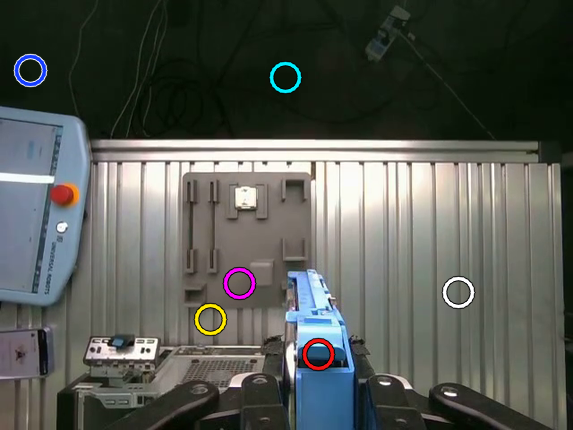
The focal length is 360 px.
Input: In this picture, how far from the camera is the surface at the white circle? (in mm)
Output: 580 mm.
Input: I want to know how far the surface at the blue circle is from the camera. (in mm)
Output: 1402 mm.
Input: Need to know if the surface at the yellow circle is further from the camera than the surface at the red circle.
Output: Yes.
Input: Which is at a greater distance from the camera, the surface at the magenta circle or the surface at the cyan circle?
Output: The surface at the cyan circle.
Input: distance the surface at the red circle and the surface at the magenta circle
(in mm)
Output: 448 mm.
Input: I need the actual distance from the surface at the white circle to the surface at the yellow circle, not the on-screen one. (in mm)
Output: 410 mm.
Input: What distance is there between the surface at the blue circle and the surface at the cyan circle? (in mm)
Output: 1019 mm.
